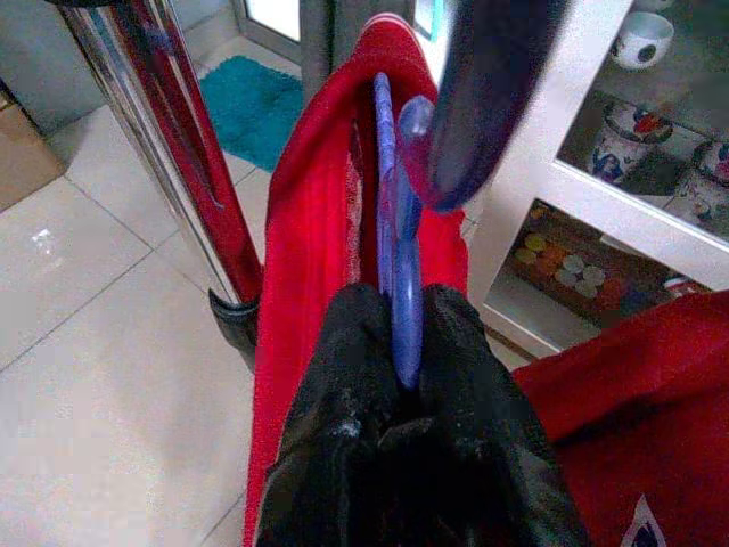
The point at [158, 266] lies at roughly 103.3 cm from the camera.
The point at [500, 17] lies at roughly 5.3 cm from the camera.
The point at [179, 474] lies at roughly 82.1 cm from the camera.
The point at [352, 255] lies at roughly 14.5 cm from the camera.
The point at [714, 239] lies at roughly 51.4 cm from the camera.
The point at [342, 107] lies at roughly 14.7 cm from the camera.
